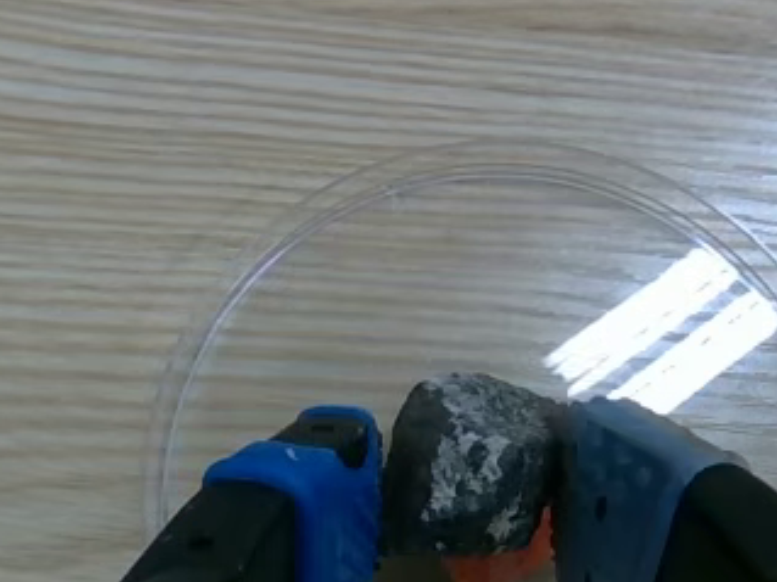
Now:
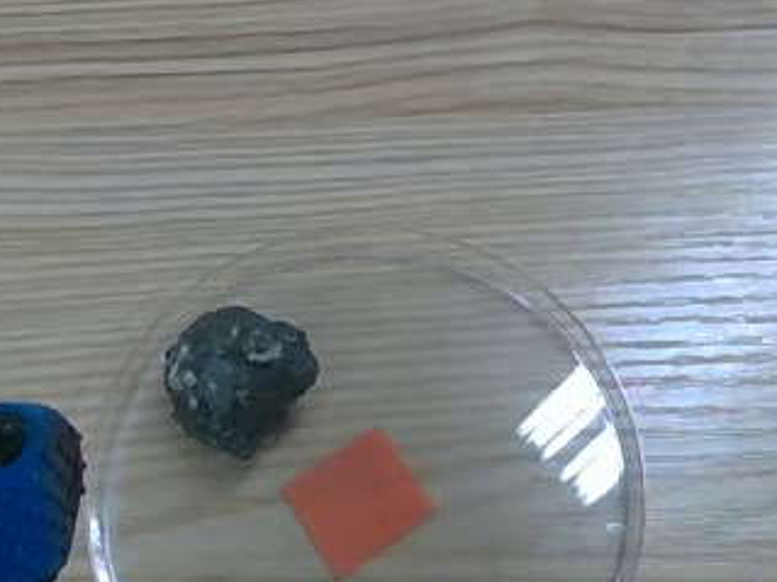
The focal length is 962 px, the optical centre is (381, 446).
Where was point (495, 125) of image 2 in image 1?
[653, 60]
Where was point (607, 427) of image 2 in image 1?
hidden
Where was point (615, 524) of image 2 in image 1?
out of view
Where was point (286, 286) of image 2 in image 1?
[353, 241]
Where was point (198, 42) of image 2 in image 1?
out of view
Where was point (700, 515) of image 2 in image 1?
out of view
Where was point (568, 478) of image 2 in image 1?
hidden
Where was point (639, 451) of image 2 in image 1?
out of view
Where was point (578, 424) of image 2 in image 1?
hidden
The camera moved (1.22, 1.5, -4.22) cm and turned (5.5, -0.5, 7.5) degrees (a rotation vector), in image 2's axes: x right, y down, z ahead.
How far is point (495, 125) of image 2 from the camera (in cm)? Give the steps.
Same point in image 1: (653, 60)
Lens distortion: small
With the camera's turn undone = (653, 60) rotated by (-5.5, 0.5, -7.5) degrees = (607, 131)
Parallax in x = 607 − 495 = 112 px
Pixels from centre = 607 − 381 = 226 px
Depth = (focal length × move right − pixels from centre × move ahead) / parallax = (962 × 1.22 − 226 × (-4.22)) / 112 = (1173.64 − (-953.72)) / 112 = 2127.36 / 112 = 19.0 cm
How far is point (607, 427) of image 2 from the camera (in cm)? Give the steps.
Same point in image 1: hidden, so can't triangulate
Estimated depth ≈ 17.0 cm
